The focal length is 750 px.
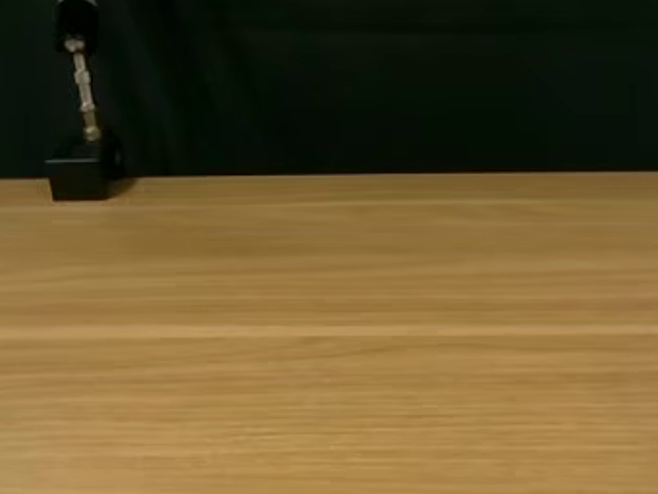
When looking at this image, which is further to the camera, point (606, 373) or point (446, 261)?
point (446, 261)

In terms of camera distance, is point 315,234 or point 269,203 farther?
point 269,203

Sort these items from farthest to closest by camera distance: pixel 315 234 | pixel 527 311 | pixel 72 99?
pixel 72 99 → pixel 315 234 → pixel 527 311

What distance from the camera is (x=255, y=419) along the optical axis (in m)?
0.357

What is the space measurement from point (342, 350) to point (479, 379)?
7.5 centimetres

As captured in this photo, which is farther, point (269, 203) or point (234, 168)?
point (234, 168)

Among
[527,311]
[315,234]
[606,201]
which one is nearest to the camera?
[527,311]

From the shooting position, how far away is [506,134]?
2.369 feet

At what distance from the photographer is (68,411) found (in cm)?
36.6

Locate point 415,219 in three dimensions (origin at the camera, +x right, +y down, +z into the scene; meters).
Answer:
(0.063, -0.020, 0.550)

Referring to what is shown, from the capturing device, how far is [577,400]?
0.364 m

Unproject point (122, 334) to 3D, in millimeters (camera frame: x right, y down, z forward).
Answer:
(-118, 50, 426)

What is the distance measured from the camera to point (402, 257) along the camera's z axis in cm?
49.8

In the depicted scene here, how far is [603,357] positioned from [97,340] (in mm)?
276

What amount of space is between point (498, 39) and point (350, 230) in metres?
0.268

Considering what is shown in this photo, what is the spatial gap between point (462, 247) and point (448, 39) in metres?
0.262

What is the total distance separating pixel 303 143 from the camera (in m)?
0.743

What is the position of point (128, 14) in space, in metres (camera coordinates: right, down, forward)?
(-0.187, -0.217, 0.702)

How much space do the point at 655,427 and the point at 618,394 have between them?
0.025 metres

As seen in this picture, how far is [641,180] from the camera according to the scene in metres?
0.601

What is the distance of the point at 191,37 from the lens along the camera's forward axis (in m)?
0.707

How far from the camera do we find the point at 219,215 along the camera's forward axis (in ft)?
1.845

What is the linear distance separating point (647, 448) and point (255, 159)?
19.94 inches
